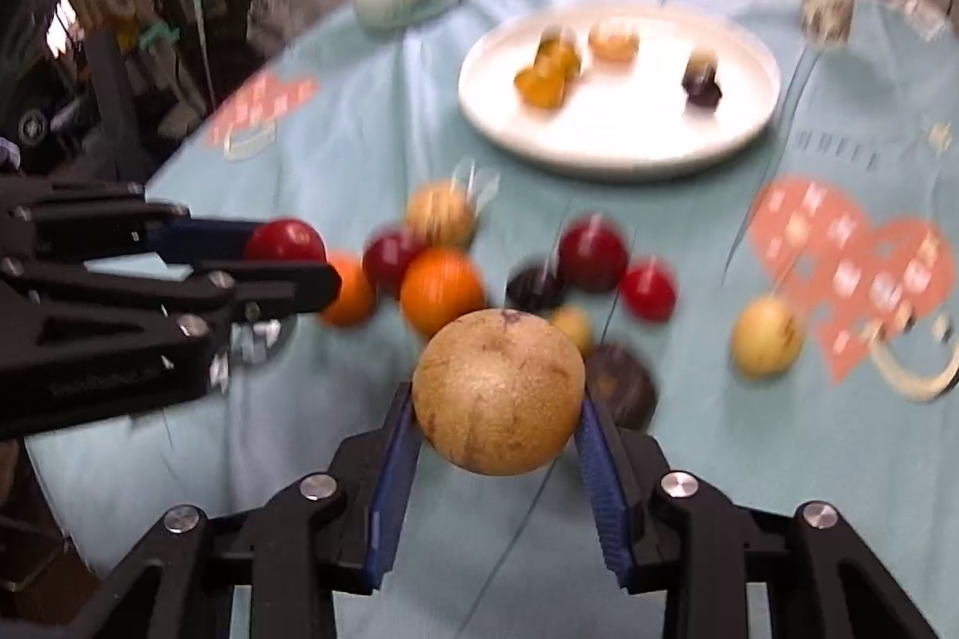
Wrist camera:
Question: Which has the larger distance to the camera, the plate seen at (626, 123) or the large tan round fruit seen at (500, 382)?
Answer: the plate

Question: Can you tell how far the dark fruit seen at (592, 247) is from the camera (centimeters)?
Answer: 24.3 cm

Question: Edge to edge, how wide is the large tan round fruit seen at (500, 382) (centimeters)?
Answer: 3.7 cm

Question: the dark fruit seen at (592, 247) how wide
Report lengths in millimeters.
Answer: 37 mm

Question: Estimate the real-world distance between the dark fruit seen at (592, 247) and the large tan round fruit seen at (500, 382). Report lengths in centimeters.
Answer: 15.7 cm

